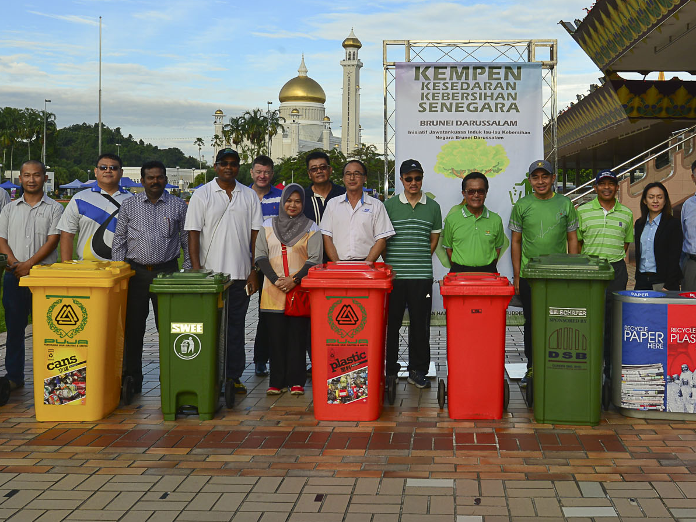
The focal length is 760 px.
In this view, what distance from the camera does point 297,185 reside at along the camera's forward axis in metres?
6.38

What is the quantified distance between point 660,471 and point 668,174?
15.0m

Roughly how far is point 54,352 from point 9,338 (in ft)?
4.26

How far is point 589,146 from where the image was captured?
33.4 m

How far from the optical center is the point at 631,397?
17.6 feet

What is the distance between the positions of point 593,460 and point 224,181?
3591mm

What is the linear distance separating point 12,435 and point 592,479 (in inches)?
151

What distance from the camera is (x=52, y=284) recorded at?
567cm

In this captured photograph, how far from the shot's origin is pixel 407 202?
21.1 feet

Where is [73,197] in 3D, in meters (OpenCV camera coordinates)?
(-2.20, -0.52, 6.53)

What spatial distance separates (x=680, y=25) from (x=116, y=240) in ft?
52.5

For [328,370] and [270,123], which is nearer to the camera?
[328,370]

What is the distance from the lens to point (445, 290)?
17.7 feet

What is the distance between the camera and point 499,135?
781 centimetres

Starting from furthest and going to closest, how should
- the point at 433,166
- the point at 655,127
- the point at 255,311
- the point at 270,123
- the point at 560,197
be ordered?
the point at 270,123, the point at 655,127, the point at 255,311, the point at 433,166, the point at 560,197

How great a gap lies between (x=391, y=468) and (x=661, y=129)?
2611cm

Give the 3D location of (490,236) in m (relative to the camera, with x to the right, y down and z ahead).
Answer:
(1.16, -0.20, 6.10)

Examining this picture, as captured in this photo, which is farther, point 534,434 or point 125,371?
point 125,371

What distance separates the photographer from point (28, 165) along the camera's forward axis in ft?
20.8

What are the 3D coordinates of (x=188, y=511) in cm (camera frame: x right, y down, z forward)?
(-80, 128, 409)

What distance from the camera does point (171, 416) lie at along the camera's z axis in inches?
225

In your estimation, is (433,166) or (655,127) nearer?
(433,166)

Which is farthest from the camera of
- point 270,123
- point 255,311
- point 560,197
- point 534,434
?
point 270,123
